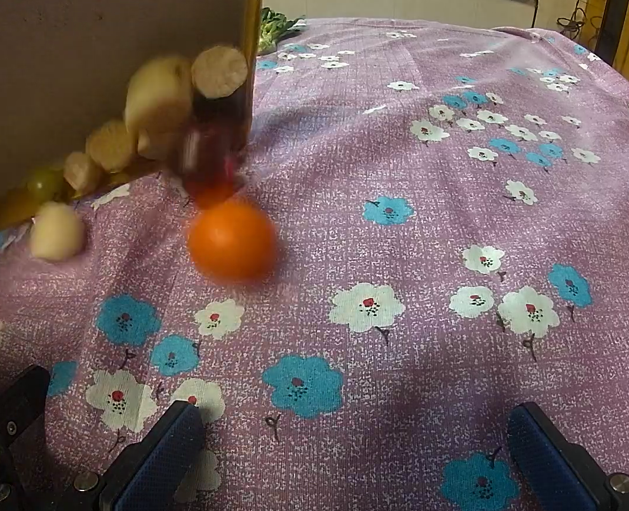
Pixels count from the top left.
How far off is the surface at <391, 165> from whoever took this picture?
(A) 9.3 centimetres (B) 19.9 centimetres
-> B
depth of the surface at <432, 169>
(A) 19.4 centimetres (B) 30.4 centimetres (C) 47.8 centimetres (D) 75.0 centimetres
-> A
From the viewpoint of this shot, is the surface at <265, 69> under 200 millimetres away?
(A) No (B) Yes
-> A
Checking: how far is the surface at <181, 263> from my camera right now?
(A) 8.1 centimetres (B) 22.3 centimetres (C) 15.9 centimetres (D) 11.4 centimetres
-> C
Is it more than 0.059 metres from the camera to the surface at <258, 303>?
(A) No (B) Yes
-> B
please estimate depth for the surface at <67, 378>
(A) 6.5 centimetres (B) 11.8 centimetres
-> B
